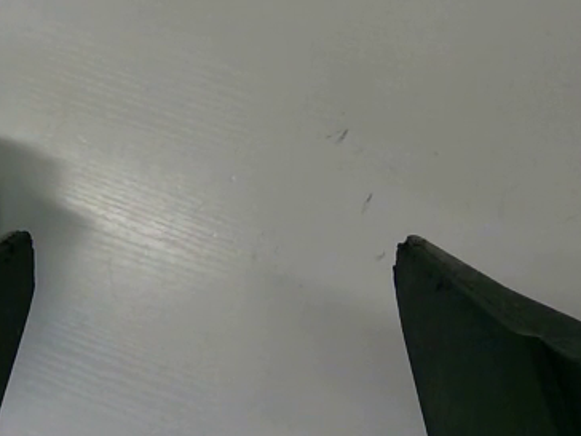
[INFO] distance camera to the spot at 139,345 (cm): 33.1
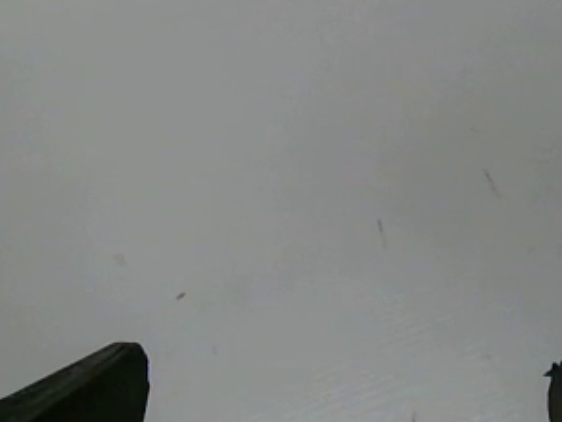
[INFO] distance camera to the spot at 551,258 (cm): 36.9
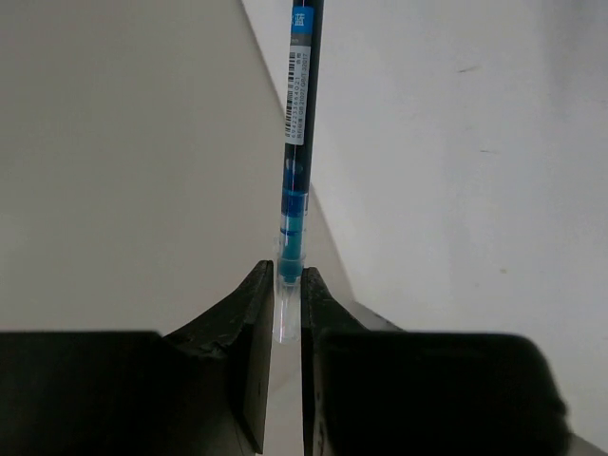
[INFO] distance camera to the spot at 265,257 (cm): 58.1
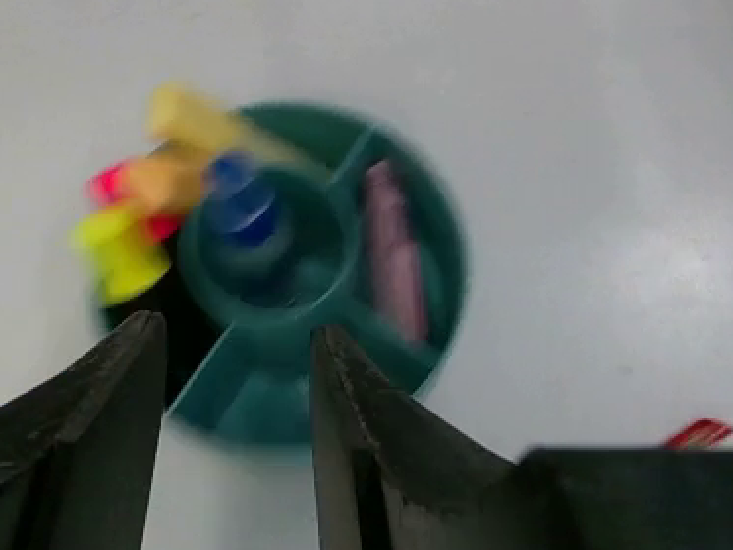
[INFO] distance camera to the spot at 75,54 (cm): 44.8
